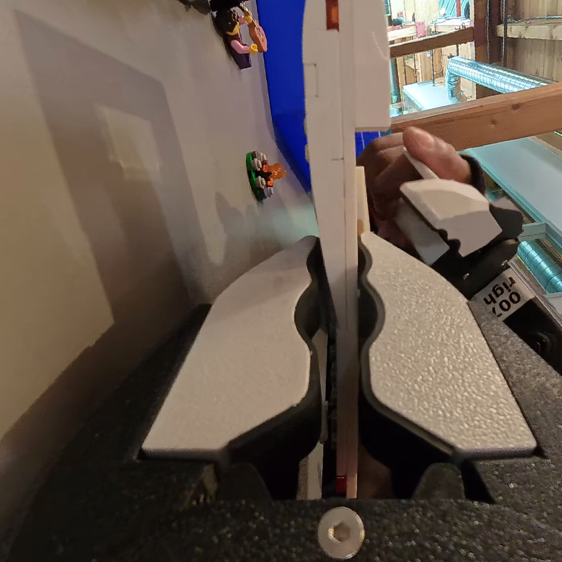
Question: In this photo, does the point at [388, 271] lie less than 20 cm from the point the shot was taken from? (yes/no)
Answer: yes

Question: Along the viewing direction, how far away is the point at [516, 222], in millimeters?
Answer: Maybe 205 mm.

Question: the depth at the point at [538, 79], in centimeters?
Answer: It's roughly 336.7 cm from the lens.

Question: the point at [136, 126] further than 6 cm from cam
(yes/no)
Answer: yes

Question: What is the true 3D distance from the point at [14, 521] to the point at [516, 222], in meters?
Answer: I'd say 0.236 m.

